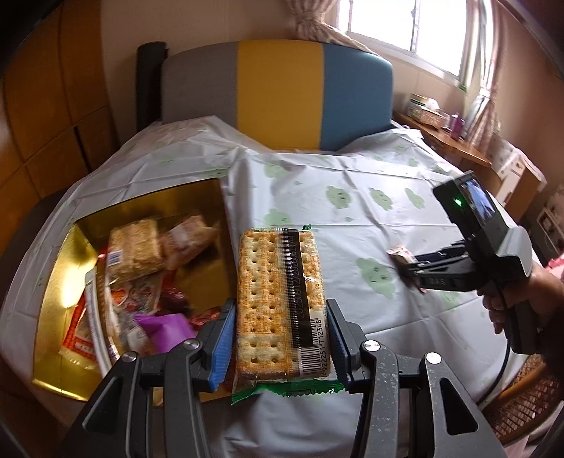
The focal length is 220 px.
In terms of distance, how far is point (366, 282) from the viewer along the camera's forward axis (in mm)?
248

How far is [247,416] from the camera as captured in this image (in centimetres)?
14.6

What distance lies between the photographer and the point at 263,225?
0.970ft

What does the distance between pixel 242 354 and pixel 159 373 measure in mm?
41

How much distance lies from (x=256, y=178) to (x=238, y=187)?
3.7cm

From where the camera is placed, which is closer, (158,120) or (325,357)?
(325,357)

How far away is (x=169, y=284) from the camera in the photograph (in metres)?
0.223

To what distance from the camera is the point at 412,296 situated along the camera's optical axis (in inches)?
9.21

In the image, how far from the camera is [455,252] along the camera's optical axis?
0.215 metres

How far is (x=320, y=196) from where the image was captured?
357 mm

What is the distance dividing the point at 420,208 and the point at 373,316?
0.931ft

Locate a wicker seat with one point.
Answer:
(528, 394)

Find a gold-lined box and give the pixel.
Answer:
(63, 282)

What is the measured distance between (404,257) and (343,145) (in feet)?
2.718

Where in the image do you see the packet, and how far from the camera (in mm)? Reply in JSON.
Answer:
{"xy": [400, 253], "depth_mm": 274}

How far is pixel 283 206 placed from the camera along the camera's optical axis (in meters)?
0.330

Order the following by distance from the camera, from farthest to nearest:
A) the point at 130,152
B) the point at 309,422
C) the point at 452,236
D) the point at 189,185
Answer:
the point at 130,152 > the point at 452,236 > the point at 189,185 > the point at 309,422

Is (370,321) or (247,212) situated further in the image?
(247,212)

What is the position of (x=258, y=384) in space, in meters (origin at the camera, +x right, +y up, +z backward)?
(-0.010, -0.067, -0.089)

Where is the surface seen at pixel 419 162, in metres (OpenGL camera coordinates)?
(0.528, 0.316, -0.654)
